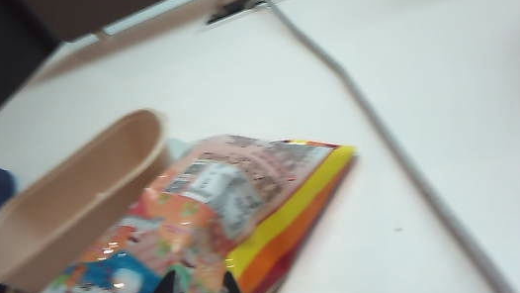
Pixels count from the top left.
Prompt: Turning the camera which way, right or left, would succeed in moving the beige paper cup at 43,228 toward the centre of the frame?
Response: left

Prompt: To retreat from the beige paper cup at 43,228, should a gripper at the image's centre head left or right in the picture?
Response: right

